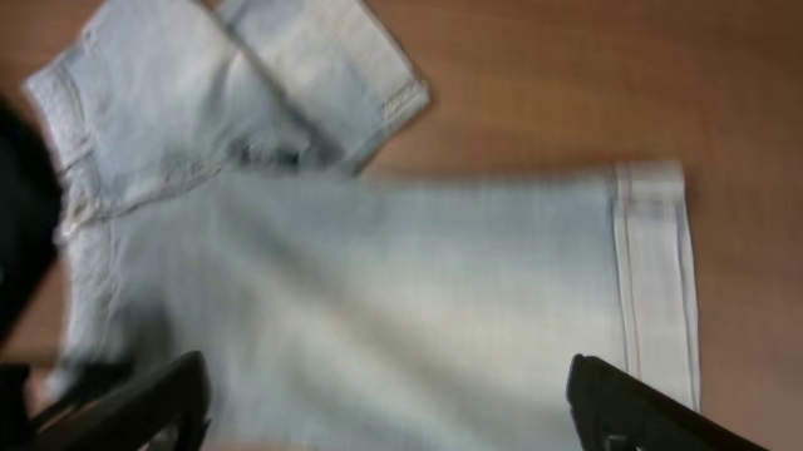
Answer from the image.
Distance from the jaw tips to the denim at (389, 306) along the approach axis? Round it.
7 in

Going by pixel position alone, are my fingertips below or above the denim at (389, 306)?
below

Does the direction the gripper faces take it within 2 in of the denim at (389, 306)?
no

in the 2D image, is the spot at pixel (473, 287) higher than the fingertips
yes

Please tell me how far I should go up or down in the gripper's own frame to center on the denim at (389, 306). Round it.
down 4 in

